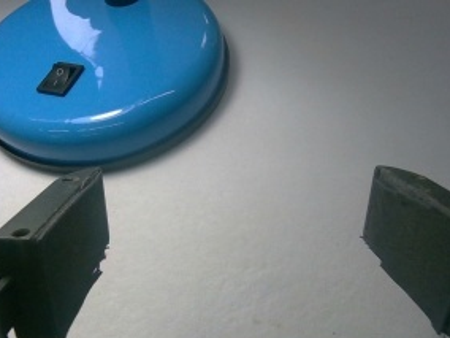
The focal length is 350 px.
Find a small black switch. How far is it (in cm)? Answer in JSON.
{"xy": [57, 83], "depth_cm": 16.4}
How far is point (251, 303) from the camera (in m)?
0.130
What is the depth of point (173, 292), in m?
0.134
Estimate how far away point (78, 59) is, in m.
0.174
